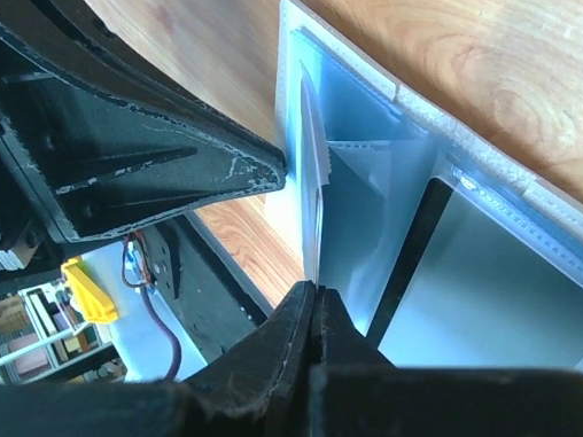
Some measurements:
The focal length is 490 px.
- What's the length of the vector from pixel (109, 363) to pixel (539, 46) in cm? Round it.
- 448 centimetres
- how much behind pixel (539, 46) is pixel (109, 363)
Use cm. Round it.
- 402 centimetres
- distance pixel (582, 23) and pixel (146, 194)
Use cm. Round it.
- 15 centimetres
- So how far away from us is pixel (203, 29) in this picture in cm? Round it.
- 23 centimetres
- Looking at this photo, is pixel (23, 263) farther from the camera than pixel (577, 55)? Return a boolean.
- true
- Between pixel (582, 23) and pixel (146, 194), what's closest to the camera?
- pixel (582, 23)
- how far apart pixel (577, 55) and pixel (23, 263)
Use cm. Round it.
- 17 centimetres
